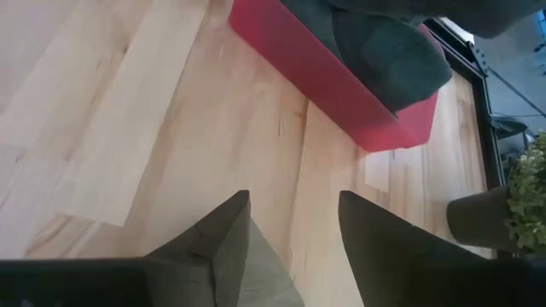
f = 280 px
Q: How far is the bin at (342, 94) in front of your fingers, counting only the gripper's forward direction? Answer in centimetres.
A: 19.6 centimetres
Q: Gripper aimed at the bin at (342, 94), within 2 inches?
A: No
